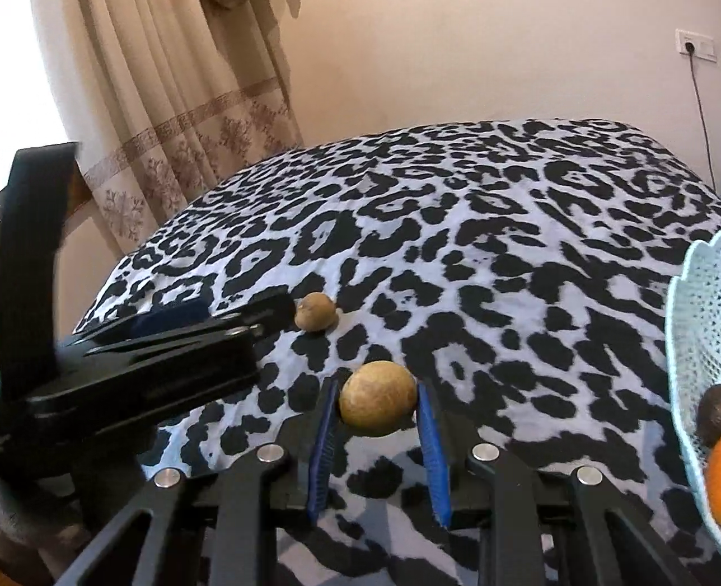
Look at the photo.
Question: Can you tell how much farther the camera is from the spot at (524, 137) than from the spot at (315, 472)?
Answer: 32 centimeters more distance.

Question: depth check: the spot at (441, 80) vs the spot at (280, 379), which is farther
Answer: The farther one is the spot at (441, 80).

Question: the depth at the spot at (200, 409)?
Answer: Looks like 21 centimeters.

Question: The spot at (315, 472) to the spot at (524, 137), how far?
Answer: It comes to 47 centimeters.

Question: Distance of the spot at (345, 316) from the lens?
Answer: Estimated at 24 centimeters.

